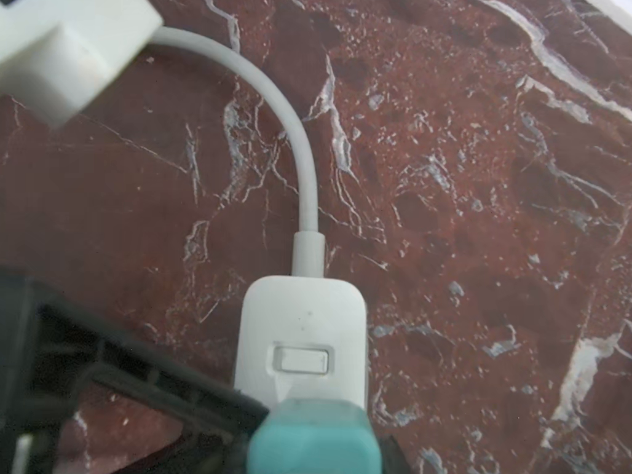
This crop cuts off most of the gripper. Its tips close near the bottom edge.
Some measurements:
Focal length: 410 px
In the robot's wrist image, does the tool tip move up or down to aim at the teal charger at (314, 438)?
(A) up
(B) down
(A)
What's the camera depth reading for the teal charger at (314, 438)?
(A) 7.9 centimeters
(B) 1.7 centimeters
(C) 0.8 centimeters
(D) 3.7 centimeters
(A)
